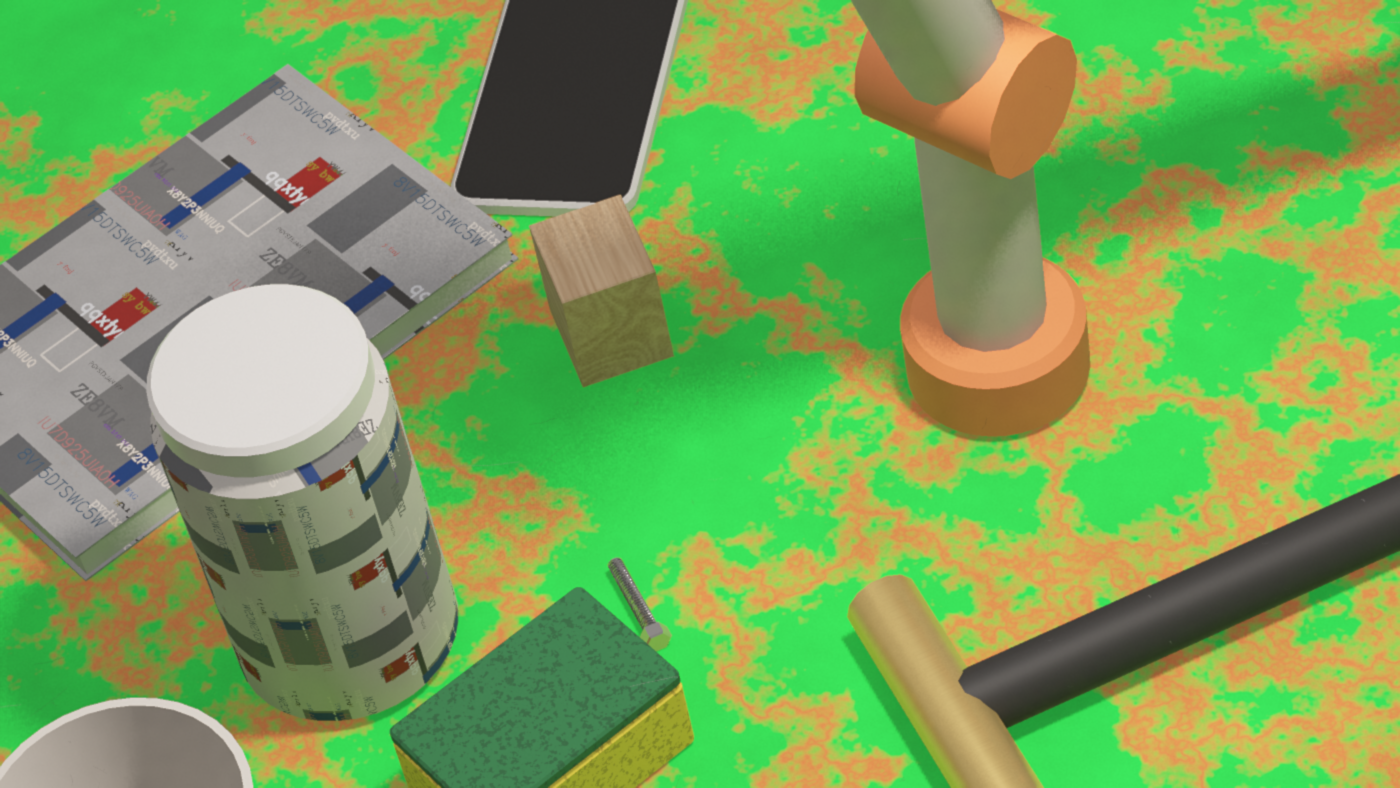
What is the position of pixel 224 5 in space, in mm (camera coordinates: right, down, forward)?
(-202, -165, 1564)

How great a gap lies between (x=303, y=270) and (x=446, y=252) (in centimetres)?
5.7

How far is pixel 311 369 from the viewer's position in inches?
47.78

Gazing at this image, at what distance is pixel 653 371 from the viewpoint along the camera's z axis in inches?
55.00

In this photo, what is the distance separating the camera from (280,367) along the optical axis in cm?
121.6

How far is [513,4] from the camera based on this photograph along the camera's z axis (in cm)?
152.8

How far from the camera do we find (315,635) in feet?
4.15

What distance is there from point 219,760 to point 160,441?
0.11 m

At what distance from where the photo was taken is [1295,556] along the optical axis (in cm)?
127.0

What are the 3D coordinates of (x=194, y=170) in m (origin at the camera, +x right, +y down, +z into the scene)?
(-0.203, -0.090, 1.480)

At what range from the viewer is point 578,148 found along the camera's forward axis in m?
1.47

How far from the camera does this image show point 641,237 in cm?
144.3

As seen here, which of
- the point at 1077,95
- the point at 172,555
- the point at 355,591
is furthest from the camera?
the point at 1077,95

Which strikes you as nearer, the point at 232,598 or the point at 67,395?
the point at 232,598

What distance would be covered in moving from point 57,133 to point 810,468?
377 millimetres

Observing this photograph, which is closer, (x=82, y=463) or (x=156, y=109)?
(x=82, y=463)

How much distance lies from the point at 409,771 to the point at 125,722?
4.12 inches
